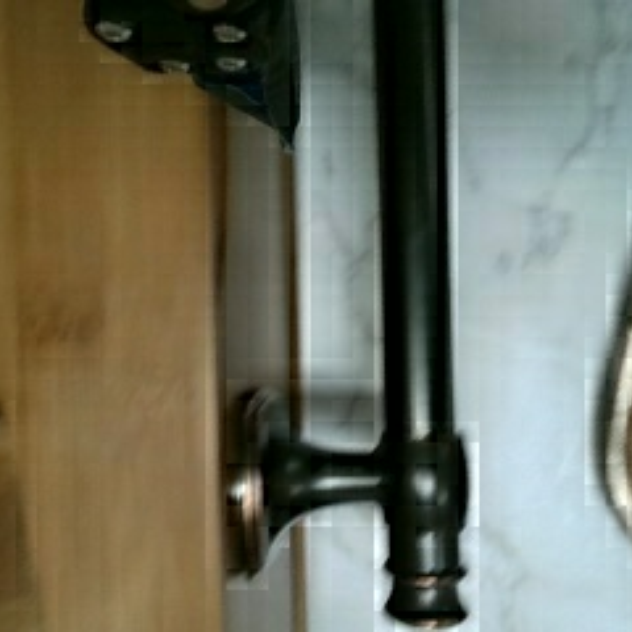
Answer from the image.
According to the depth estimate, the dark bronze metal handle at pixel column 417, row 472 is 23.1 cm from the camera.
